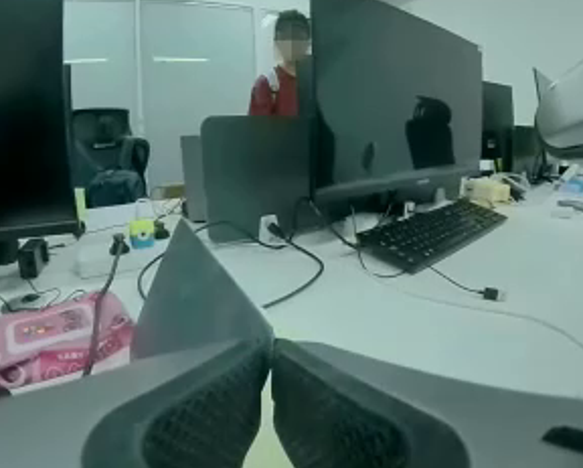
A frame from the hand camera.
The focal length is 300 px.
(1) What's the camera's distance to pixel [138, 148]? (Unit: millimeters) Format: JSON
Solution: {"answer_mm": 1444}
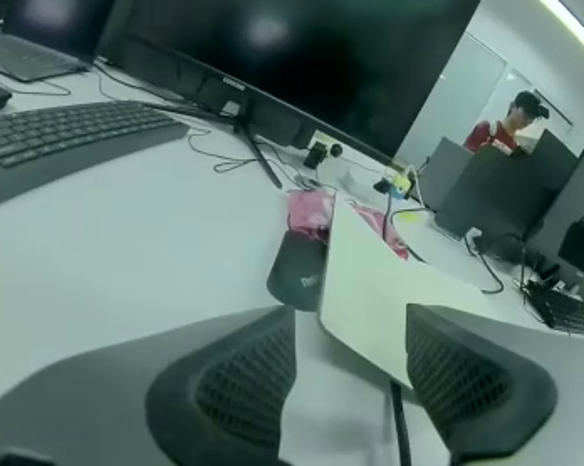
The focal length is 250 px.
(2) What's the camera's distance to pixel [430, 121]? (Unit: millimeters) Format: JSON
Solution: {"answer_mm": 2580}
